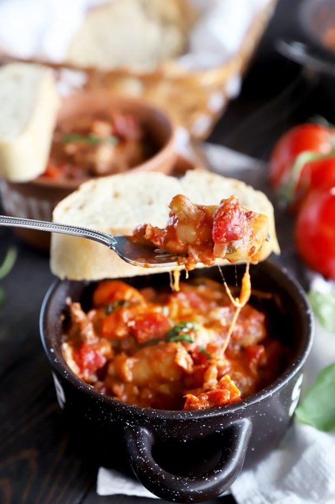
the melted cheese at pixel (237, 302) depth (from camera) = 15.4 in
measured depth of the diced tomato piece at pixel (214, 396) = 14.2 in
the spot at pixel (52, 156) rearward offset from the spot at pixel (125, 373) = 6.1 in
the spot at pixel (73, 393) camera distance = 14.2 in
